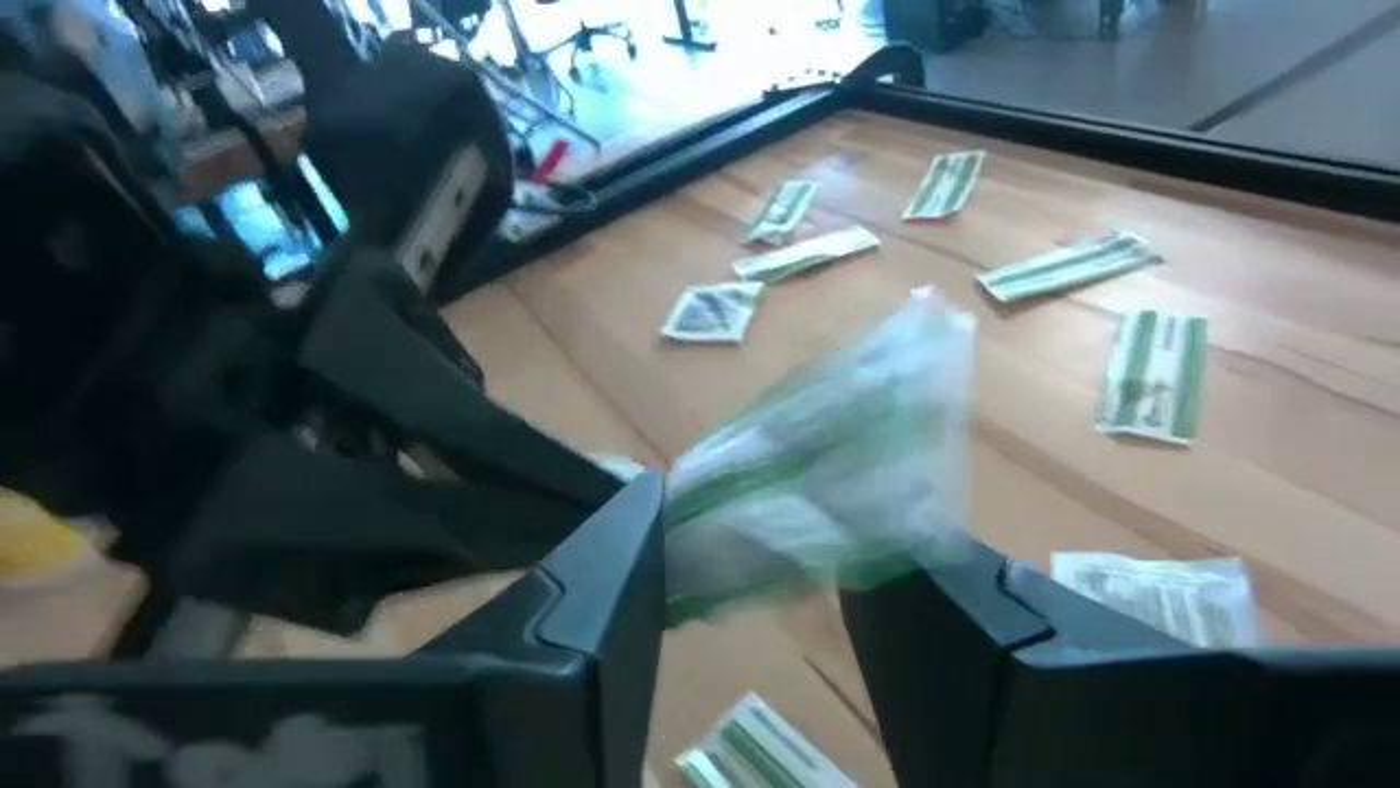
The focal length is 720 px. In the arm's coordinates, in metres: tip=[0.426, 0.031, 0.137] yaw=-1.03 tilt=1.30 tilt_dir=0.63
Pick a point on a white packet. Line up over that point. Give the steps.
White packet: pixel (819, 491)
Going straight down, the gripper lands at: (765, 510)
Error right in the image: about 0.010 m
Error up in the image: about -0.013 m (as if seen from straight overhead; perspective puts the point's pixel above the landing spot)
Image right, in the arm's axes = (cos(yaw), sin(yaw)) = (cos(-1.03), sin(-1.03)) = (0.515, -0.857)
Image up, in the arm's axes = (-sin(yaw), cos(yaw)) = (0.857, 0.515)
Move = error right * image right + error up * image up = 0.010 * (0.515, -0.857) + (-0.013) * (0.857, 0.515) = (-0.006, -0.015) m
Goal = tip + move = (0.426, 0.031) + (-0.006, -0.015) = (0.420, 0.016) m
Distance to move = sqrt((-0.006)^2 + (-0.015)^2) = 0.016 m
Already lined up (within 0.02 m)? 0.016 < 0.02, so yes
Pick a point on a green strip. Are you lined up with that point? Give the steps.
Green strip: pixel (1193, 353)
Going straight down, the gripper lands at: (765, 510)
Error right in the image: about 0.168 m
Error up in the image: about 0.180 m
Image right, in the arm's axes = (cos(yaw), sin(yaw)) = (cos(-1.03), sin(-1.03)) = (0.515, -0.857)
Image up, in the arm's axes = (-sin(yaw), cos(yaw)) = (0.857, 0.515)
Move = error right * image right + error up * image up = 0.168 * (0.515, -0.857) + 0.180 * (0.857, 0.515) = (0.241, -0.051) m
Goal = tip + move = (0.426, 0.031) + (0.241, -0.051) = (0.667, -0.020) m
Distance to move = sqrt(0.241^2 + (-0.051)^2) = 0.246 m
Lined up (within 0.02 m)? 0.246 >= 0.02, so no
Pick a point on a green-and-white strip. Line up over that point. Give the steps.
Green-and-white strip: pixel (1081, 263)
Going straight down, the gripper lands at: (765, 510)
Error right in the image: about 0.156 m
Error up in the image: about 0.268 m
Image right, in the arm's axes = (cos(yaw), sin(yaw)) = (cos(-1.03), sin(-1.03)) = (0.515, -0.857)
Image up, in the arm's axes = (-sin(yaw), cos(yaw)) = (0.857, 0.515)
Move = error right * image right + error up * image up = 0.156 * (0.515, -0.857) + 0.268 * (0.857, 0.515) = (0.310, 0.004) m
Goal = tip + move = (0.426, 0.031) + (0.310, 0.004) = (0.736, 0.035) m
Distance to move = sqrt(0.310^2 + 0.004^2) = 0.310 m
Already lined up (within 0.02 m)? 0.310 >= 0.02, so no
